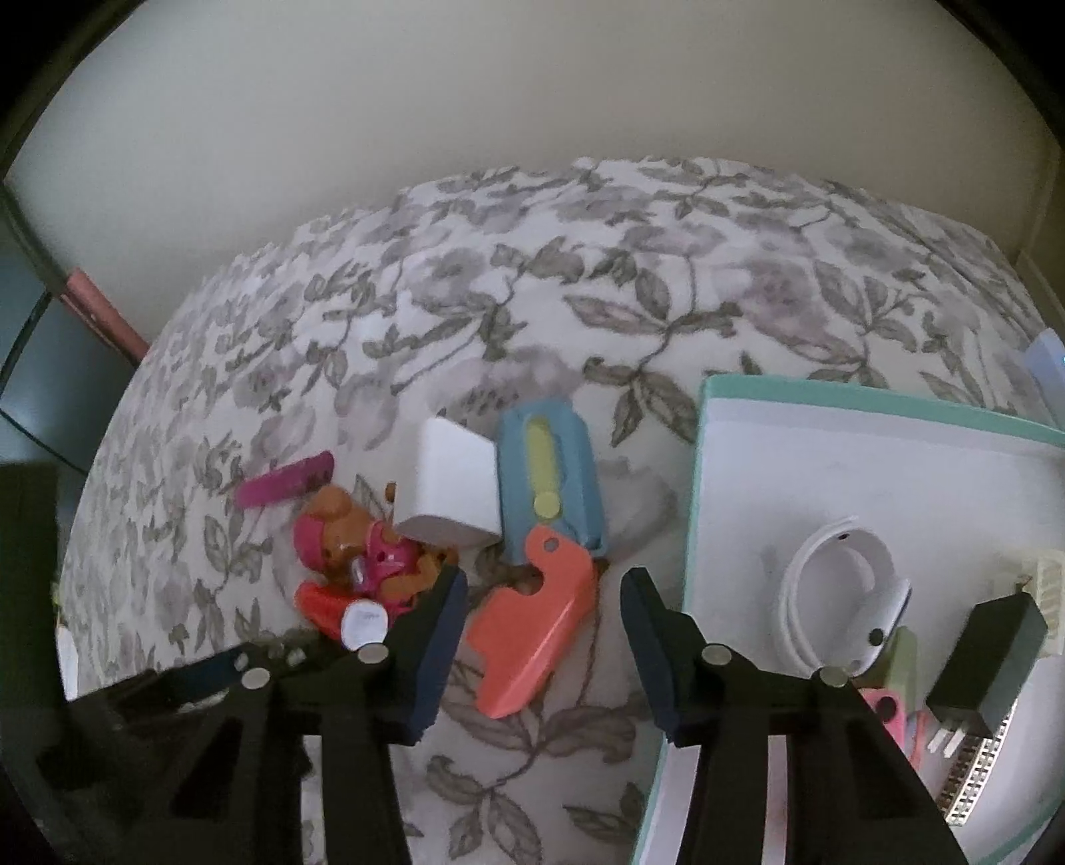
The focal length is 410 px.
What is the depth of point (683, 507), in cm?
15.8
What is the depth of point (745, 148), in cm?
27.3
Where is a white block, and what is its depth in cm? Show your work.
Pixel: (449, 482)
Edge pixels: (445, 546), (455, 424)
Span in the image = √((455 − 445)² + (546 − 424)²) = 122 px
Actual span ≈ 4.8 cm
Distance = focal length × actual span / span in the image = 410 × 4.8 / 122 = 16.1 cm
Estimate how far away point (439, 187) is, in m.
0.350
